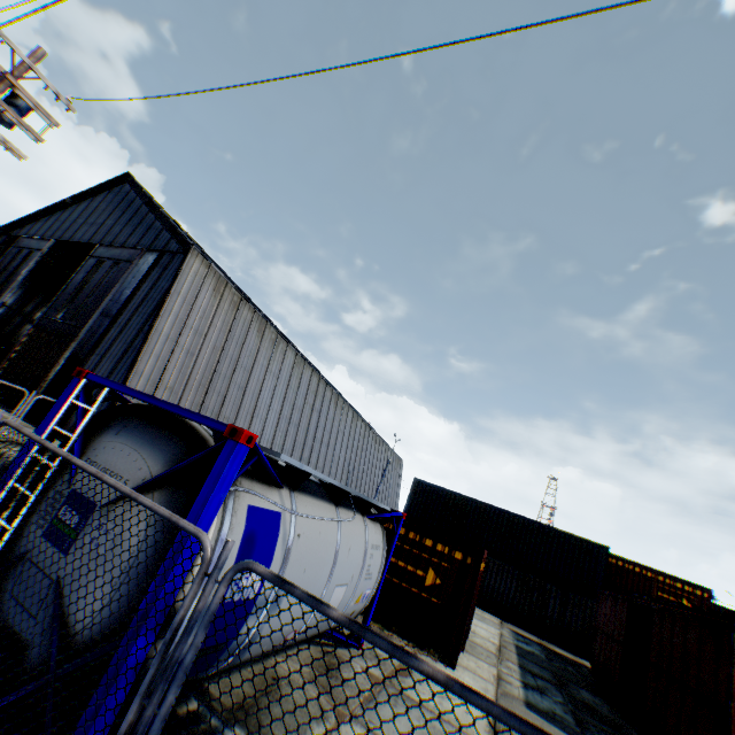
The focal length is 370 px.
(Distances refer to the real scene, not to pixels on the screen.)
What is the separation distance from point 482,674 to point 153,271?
2238cm

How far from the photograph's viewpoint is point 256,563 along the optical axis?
255 centimetres

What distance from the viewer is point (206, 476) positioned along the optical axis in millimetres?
3729

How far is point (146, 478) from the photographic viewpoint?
376 centimetres

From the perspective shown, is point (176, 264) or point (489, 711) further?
point (176, 264)

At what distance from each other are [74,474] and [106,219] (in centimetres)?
2748

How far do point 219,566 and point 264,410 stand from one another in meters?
23.3

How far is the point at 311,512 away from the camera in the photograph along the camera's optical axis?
5.47m

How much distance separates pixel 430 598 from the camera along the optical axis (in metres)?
10.4

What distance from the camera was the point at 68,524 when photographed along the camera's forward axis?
369cm

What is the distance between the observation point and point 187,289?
18984mm

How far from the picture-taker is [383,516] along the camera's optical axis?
841cm

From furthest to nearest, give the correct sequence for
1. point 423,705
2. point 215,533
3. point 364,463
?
point 364,463 → point 423,705 → point 215,533

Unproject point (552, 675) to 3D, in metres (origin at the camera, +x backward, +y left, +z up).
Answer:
(-13.18, -6.65, -11.06)

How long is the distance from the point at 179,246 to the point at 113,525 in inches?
786

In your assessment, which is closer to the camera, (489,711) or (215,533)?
(489,711)

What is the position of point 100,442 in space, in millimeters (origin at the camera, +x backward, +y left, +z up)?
(-4211, 3060, -862)

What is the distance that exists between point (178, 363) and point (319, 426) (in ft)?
52.4

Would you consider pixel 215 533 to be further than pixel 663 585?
No

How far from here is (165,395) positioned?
1777 centimetres

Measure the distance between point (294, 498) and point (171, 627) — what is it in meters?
2.62

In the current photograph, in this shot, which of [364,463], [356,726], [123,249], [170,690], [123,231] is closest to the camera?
[170,690]

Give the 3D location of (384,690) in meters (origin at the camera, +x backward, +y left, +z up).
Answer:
(-6.73, -0.30, -5.92)
